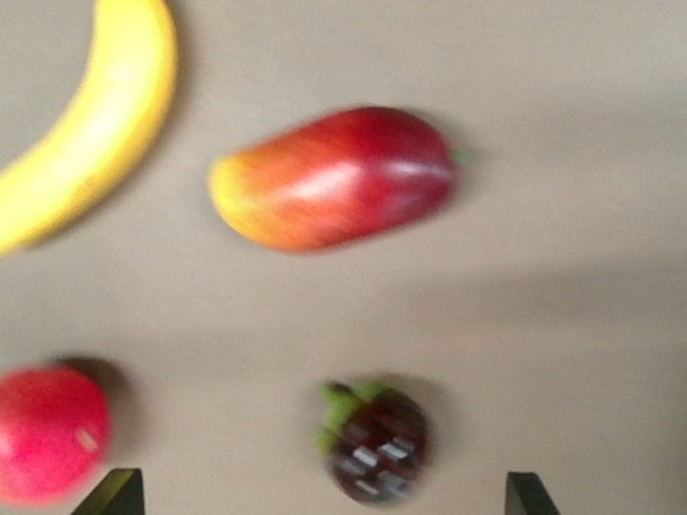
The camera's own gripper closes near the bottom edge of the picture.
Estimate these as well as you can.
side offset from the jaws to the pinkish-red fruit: 16.5 centimeters to the left
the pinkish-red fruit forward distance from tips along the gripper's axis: 15.3 centimeters
